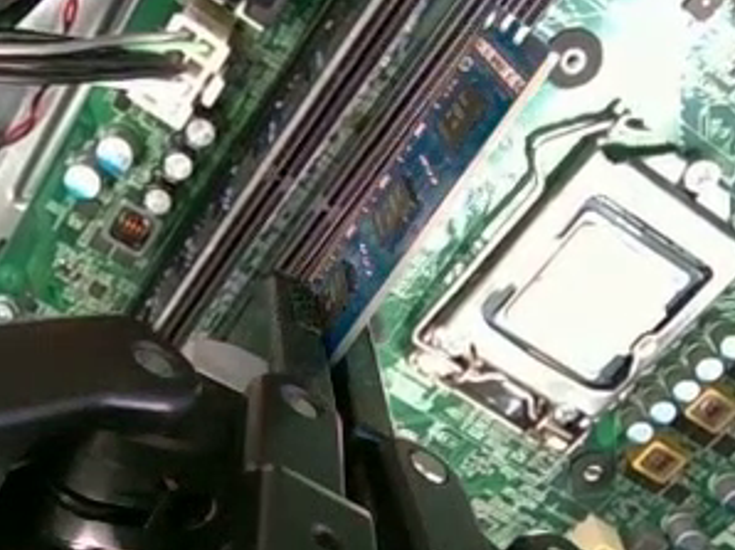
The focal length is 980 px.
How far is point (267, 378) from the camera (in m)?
0.124
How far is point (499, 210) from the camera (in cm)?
21.6
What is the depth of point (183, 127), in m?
0.202
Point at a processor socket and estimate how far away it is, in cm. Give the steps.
Position in the image: (617, 257)
Edge pixels: (469, 396), (694, 171)
Size in the image = √((694 − 469)² + (396 − 171)²) = 318 px
Actual size ≈ 7.0 cm
Depth = focal length × actual size ÷ size in the image = 980 × 7.0 ÷ 318 = 21.6 cm
